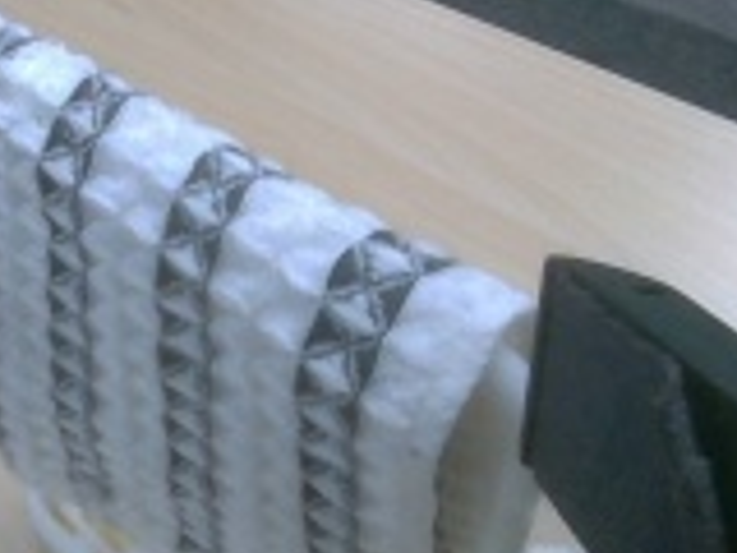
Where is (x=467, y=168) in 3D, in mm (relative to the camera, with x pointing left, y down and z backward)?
(-42, -49, -474)

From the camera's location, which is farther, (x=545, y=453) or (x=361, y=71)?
(x=361, y=71)

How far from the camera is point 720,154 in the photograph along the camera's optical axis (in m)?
0.487

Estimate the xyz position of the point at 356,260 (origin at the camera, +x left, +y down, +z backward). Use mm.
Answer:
(2, -2, -157)

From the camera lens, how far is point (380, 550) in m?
0.184

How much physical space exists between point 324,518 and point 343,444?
27 mm

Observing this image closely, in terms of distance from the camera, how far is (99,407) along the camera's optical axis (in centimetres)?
21.9

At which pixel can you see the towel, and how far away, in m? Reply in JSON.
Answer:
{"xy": [191, 324], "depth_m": 0.179}

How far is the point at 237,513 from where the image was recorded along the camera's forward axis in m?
0.208

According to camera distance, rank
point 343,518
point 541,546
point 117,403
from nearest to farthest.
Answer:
point 343,518 → point 117,403 → point 541,546

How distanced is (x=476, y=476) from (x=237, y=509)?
62 millimetres

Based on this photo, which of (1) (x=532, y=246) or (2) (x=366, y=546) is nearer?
(2) (x=366, y=546)

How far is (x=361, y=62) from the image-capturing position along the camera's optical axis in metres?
0.528

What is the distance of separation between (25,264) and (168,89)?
1.041 ft

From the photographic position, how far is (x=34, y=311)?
21.1cm

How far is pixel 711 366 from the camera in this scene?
83 mm

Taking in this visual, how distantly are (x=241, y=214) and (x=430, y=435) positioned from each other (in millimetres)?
47

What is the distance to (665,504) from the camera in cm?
8.5
